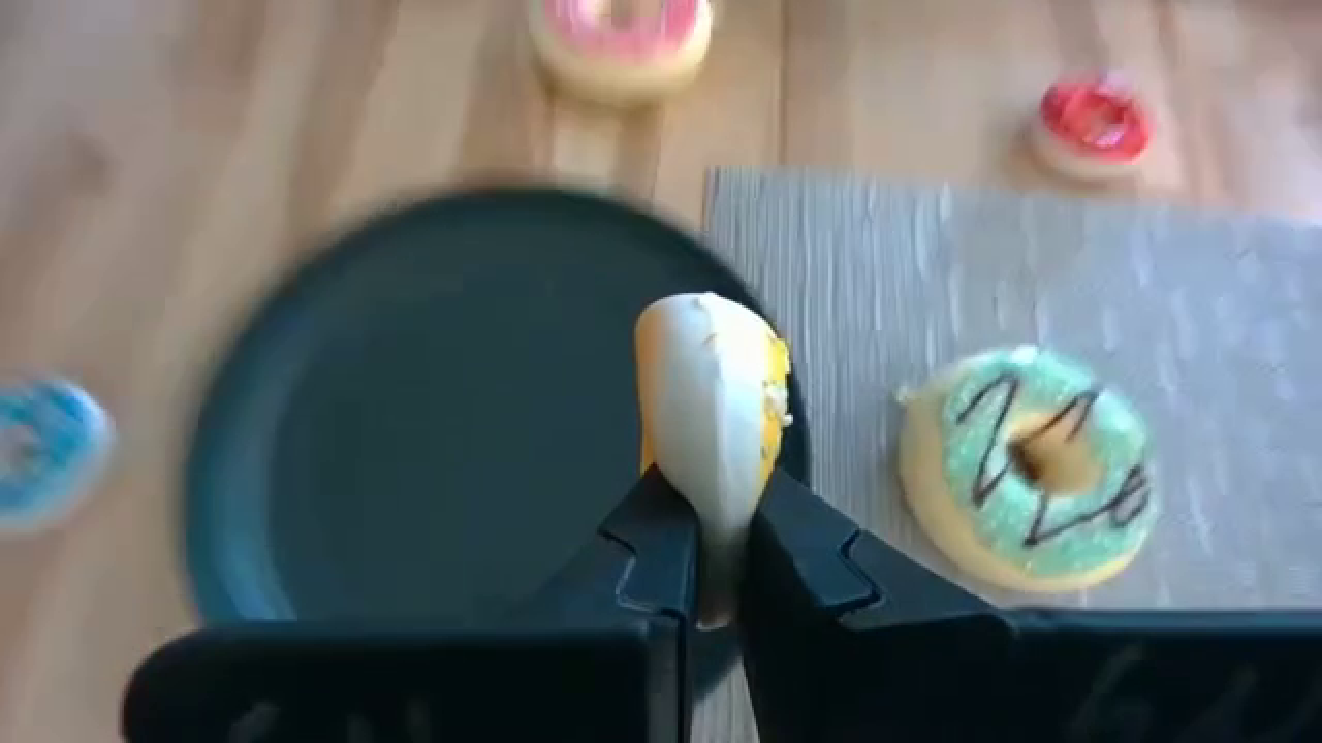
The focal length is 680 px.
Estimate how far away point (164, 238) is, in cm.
26.4
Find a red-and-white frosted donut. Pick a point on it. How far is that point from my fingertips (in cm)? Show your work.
Where the fingertips would meet: pixel (721, 485), depth ≈ 10.9 cm
Red-and-white frosted donut: pixel (622, 65), depth ≈ 29.1 cm
Ahead = object depth - fingertip depth = 29.1 - 10.9 = 18.2 cm
Right of the fingertips ≈ -2.5 cm
Down from the fingertips ≈ -15.1 cm
Total distance = √(ahead² + right² + down²) = √(18.2² + (-2.5)² + (-15.1)²) = 23.8 cm
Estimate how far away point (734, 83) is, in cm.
31.5
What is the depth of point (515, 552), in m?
0.221
